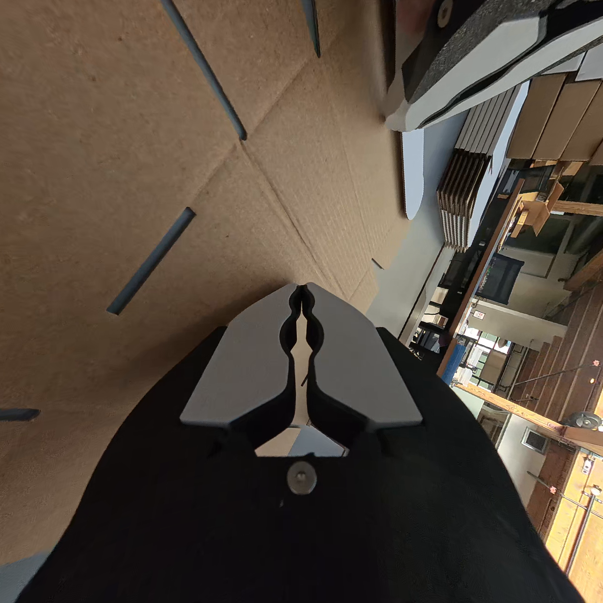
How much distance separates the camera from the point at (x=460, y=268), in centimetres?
176 centimetres.
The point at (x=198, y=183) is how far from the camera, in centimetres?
Approximately 8 centimetres.
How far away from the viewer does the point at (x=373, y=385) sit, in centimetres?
7 centimetres, roughly.
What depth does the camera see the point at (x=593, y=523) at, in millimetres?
About 4075 millimetres.
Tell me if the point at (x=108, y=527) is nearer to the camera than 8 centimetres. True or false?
True.
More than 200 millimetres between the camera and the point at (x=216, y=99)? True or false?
False.
